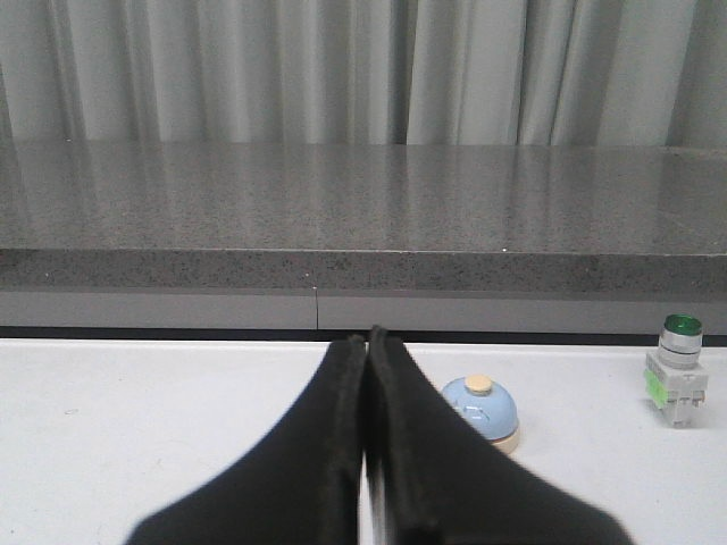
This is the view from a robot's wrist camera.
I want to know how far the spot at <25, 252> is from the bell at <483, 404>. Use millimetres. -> 433 mm.
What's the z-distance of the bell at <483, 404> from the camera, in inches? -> 15.6 in.
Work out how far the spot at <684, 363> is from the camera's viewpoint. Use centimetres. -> 40.8 cm.
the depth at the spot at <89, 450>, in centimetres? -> 40.2 cm.
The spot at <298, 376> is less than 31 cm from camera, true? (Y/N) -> N.
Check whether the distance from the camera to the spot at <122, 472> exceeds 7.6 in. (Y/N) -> Y.
